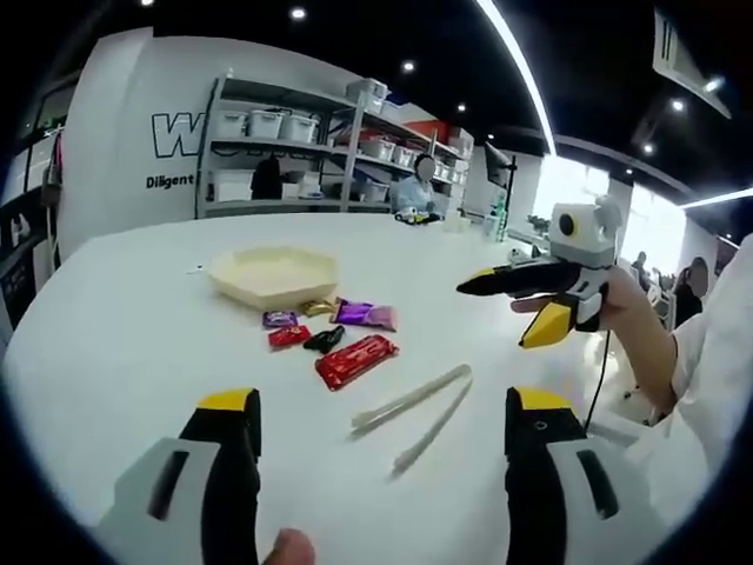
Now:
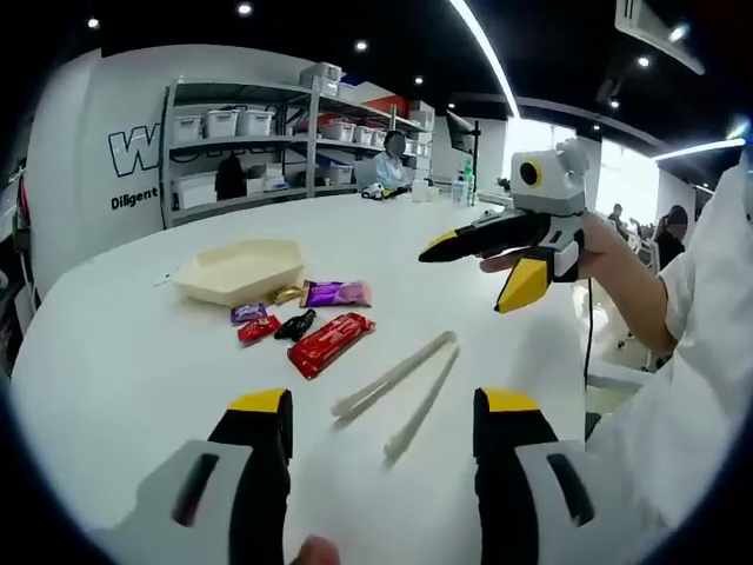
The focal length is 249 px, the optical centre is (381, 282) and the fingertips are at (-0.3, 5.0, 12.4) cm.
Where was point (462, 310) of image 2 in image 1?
[481, 346]
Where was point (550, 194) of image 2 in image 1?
[583, 246]
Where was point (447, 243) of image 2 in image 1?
[484, 278]
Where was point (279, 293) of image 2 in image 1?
[311, 305]
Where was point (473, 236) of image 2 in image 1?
[509, 276]
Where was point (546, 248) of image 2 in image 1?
[572, 296]
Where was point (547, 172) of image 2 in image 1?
[583, 225]
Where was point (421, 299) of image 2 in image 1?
[444, 331]
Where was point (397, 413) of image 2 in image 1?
[410, 432]
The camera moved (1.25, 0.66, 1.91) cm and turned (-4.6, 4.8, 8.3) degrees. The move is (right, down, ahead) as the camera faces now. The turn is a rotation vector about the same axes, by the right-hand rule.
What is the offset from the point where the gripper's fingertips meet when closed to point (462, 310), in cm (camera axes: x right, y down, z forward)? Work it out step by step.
Same point in image 1: (481, 346)
Lens distortion: small
Corrected for the turn = (481, 346) rotated by (4.6, -4.8, -8.3) degrees = (463, 311)
Shift in x = 463 - 462 = 1 px, too small to triangulate
Depth ≈ 29.9 cm
Right of the camera ≈ 10.2 cm
Down from the camera ≈ 3.5 cm
Offset = (right, down, depth) - fingertips = (10.2, 3.5, 29.9) - (-0.3, 5.0, 12.4) = (10.5, -1.5, 17.5) cm
Would the fingertips close on that exact spot? no
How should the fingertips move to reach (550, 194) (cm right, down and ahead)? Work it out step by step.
Same point in image 1: (583, 246)
Lens distortion: too large to triangulate
Depth ≈ 18.0 cm
Right of the camera ≈ 15.5 cm
Down from the camera ≈ -8.1 cm
Offset = (right, down, depth) - fingertips = (15.5, -8.1, 18.0) - (-0.3, 5.0, 12.4) = (15.8, -13.1, 5.6) cm
Would the fingertips close on that exact spot? no
